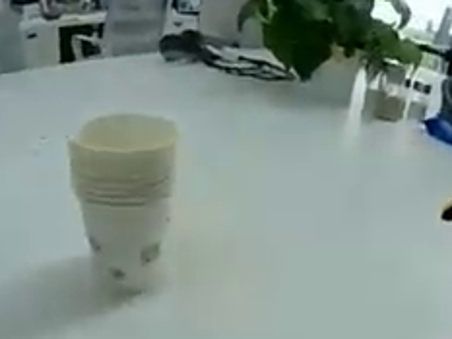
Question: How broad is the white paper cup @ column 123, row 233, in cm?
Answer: approx. 5.2 cm

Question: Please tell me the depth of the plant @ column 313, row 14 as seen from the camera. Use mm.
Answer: approx. 676 mm

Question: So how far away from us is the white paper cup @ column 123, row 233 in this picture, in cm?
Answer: approx. 27.3 cm

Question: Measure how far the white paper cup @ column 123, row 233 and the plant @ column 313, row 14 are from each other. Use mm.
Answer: approx. 642 mm

